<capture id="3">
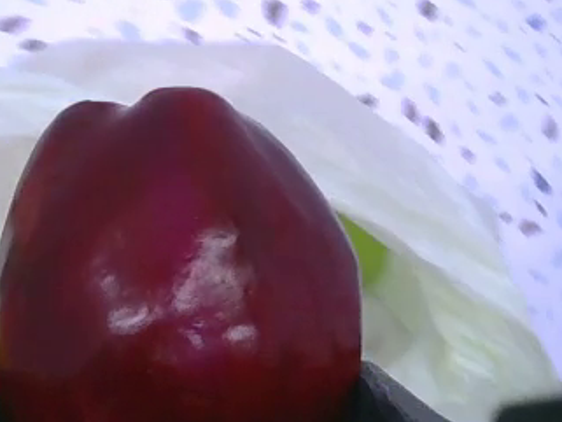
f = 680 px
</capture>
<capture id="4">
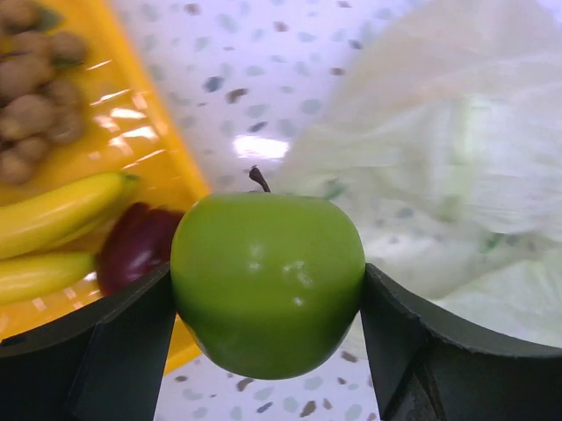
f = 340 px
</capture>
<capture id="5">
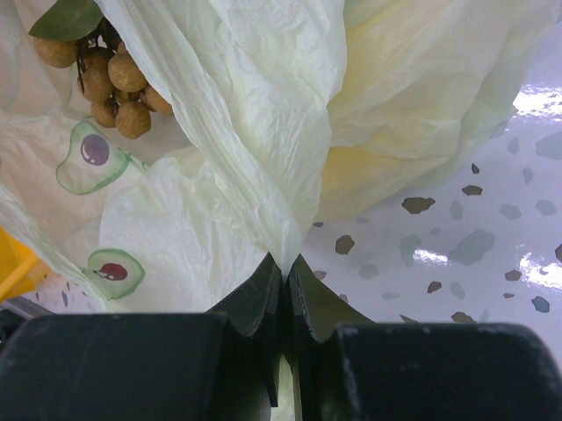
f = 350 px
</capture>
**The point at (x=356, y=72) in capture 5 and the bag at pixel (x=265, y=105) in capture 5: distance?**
About 63 mm.

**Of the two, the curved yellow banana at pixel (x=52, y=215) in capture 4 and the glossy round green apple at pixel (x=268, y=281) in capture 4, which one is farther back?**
Looks like the curved yellow banana.

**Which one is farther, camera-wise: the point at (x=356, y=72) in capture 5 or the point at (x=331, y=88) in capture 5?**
Probably the point at (x=356, y=72) in capture 5.

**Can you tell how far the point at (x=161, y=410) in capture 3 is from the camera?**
Roughly 110 mm from the viewpoint.

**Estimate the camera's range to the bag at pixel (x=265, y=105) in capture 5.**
Approximately 133 mm.

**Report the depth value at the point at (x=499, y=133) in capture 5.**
Around 188 mm.

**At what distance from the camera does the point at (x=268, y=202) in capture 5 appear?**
Somewhere near 132 mm.

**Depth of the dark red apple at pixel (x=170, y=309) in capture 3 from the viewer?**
110 mm.

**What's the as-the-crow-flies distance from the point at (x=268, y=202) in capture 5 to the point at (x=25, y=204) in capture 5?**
It's about 194 mm.

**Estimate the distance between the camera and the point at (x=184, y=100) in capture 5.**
Around 138 mm.

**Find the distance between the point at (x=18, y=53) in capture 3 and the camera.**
457 mm.

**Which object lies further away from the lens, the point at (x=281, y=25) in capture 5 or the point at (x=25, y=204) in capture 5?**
It's the point at (x=25, y=204) in capture 5.

